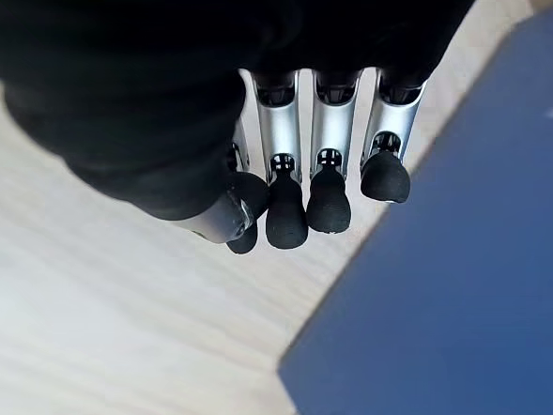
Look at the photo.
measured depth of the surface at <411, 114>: 123 mm
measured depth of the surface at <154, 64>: 47 mm
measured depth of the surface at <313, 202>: 116 mm
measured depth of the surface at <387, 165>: 118 mm
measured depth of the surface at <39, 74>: 42 mm
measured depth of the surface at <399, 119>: 122 mm
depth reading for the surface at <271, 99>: 121 mm
